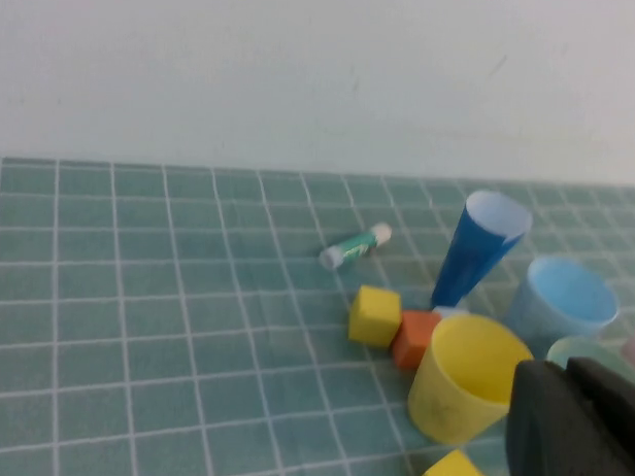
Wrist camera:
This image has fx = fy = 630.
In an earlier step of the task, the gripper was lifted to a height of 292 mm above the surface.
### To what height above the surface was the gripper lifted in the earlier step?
The gripper was lifted to a height of 292 mm above the surface.

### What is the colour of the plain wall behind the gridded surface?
The wall is a pale greyish white.

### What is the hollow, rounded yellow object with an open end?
A yellow cup

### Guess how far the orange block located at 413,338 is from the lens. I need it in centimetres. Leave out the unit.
50.8

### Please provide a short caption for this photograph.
Colourful objects on a gridded surface

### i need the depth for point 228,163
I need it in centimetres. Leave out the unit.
67.3

